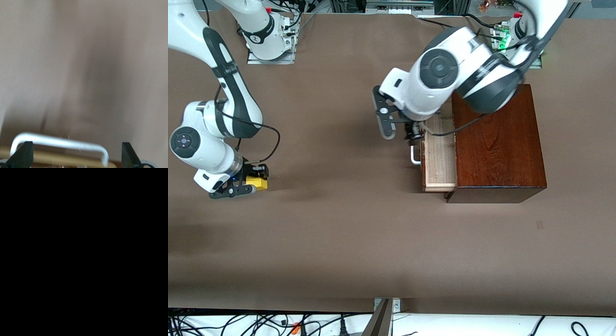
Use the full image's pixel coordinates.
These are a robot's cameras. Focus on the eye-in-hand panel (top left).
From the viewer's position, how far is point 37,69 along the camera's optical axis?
1.301 ft

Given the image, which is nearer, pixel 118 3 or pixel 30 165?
pixel 30 165

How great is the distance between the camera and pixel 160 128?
0.46 m

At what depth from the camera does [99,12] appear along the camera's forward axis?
0.43 metres

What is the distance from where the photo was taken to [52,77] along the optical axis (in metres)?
0.40

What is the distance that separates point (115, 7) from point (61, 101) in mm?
312

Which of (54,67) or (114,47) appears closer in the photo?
(54,67)

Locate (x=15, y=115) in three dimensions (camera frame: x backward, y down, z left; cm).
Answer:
(-38.2, 8.1, 17.4)

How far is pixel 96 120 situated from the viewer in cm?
42.5

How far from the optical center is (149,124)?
0.46 metres

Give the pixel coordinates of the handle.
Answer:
(59, 142)

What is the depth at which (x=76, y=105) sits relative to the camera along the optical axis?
0.41 meters

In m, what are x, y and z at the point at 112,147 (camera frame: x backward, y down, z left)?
(-0.432, 0.184, -0.083)

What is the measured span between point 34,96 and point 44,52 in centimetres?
11.8

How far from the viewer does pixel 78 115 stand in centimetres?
41.5

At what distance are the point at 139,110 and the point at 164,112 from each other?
9.1 cm

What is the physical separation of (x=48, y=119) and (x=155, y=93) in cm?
32.8

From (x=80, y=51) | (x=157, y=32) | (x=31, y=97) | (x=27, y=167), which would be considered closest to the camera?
(x=27, y=167)
